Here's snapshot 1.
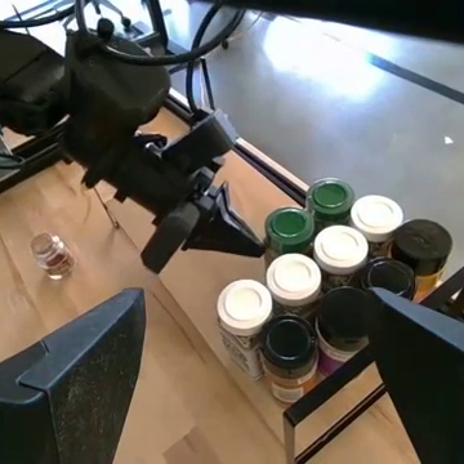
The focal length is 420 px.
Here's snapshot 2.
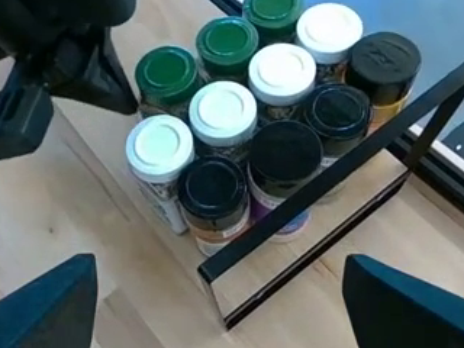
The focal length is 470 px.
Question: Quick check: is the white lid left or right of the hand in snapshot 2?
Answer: Left

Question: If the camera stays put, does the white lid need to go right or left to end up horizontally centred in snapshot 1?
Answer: Left

